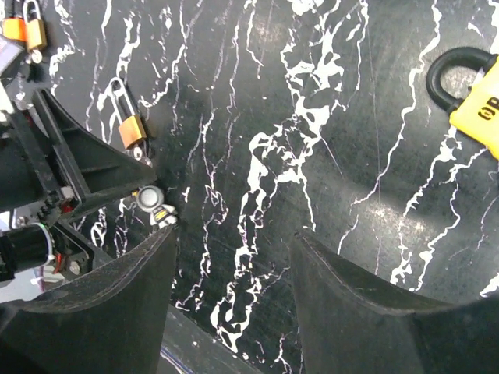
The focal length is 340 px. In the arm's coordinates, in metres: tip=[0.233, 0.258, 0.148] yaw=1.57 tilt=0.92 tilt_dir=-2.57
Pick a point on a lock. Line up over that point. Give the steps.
Lock: pixel (37, 38)
Spot straight below the gripper: (325, 192)
Error right in the image ≈ -0.371 m
Error up in the image ≈ 0.172 m
Image right, in the arm's axes = (cos(yaw), sin(yaw)) = (cos(1.57), sin(1.57)) = (0.001, 1.000)
Image up, in the arm's axes = (-sin(yaw), cos(yaw)) = (-1.000, 0.001)
Move = error right · image right + error up · image up = -0.371 · (0.001, 1.000) + 0.172 · (-1.000, 0.001) = (-0.172, -0.371) m
Target = tip + move = (0.233, 0.258) + (-0.172, -0.371) = (0.061, -0.113) m
Distance to move = √((-0.172)² + (-0.371)²) = 0.409 m
Lined up already (within 0.02 m)? 0.409 ≥ 0.02, so no
